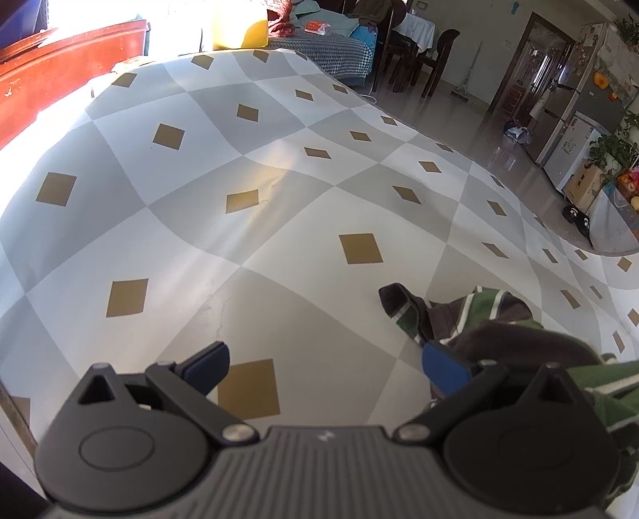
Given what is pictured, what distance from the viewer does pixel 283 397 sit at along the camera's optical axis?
19.9 cm

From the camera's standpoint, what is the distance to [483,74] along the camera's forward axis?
10.690 feet

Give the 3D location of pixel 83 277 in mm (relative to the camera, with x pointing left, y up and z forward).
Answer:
(257, -2, 239)

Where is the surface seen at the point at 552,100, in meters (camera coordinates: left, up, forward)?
(-2.347, 1.810, 1.990)

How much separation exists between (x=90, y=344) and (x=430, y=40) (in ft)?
9.291

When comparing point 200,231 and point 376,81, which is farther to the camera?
point 376,81

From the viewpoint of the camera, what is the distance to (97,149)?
0.915ft

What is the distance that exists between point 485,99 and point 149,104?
16.021 feet

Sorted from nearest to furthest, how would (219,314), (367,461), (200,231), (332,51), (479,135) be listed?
(367,461) → (219,314) → (200,231) → (332,51) → (479,135)

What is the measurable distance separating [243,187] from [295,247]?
152mm

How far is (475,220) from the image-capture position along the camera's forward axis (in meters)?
0.481

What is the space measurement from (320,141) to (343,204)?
24.3 cm

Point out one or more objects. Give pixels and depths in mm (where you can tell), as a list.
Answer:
- striped garment (479, 319)
- checkered table (279, 200): 364 mm

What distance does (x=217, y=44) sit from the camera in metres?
0.538

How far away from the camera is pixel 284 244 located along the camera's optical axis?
304mm

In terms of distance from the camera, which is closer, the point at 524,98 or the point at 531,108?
the point at 531,108

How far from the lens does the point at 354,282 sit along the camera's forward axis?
0.286m

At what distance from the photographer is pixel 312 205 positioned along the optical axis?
0.357m
